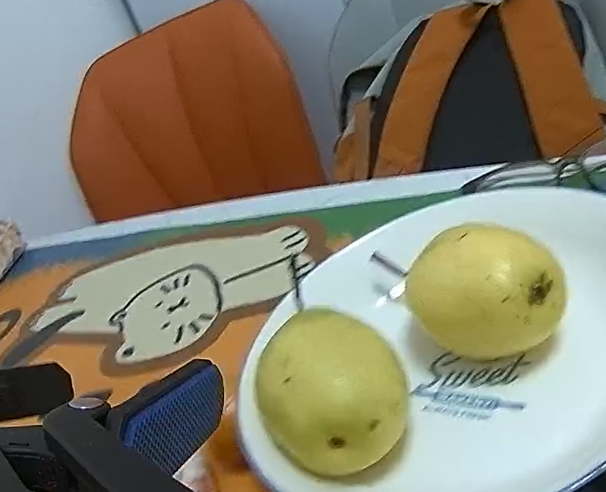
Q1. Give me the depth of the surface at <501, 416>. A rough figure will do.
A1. 245 mm

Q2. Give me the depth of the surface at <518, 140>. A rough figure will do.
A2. 605 mm

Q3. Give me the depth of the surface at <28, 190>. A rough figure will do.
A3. 1090 mm

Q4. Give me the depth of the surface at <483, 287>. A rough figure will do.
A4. 240 mm

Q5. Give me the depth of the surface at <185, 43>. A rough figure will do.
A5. 1142 mm

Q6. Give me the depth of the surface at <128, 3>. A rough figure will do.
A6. 1247 mm

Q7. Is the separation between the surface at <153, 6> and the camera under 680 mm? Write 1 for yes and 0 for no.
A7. 0

